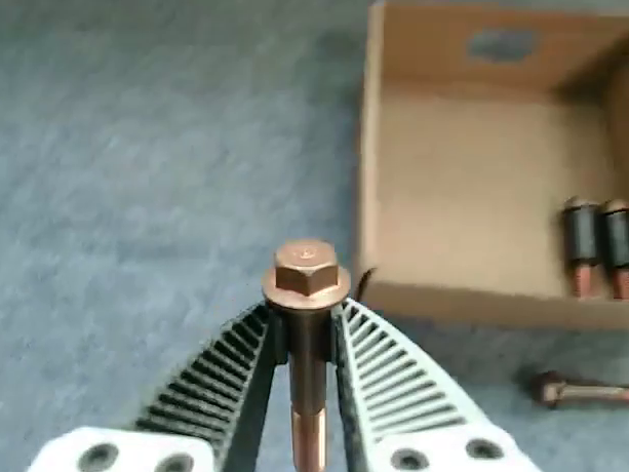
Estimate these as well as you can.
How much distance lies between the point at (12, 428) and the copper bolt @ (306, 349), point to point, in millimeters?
Roughly 214 mm in a straight line.
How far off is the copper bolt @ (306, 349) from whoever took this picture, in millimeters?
115 mm from the camera.
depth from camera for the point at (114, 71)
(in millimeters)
It's roughly 333 mm from the lens.
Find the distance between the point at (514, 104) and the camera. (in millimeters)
Its depth is about 325 mm.
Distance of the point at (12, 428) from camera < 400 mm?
Yes
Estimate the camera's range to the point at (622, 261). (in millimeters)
Roughly 267 mm from the viewpoint.
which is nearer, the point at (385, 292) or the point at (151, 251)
Closer: the point at (385, 292)
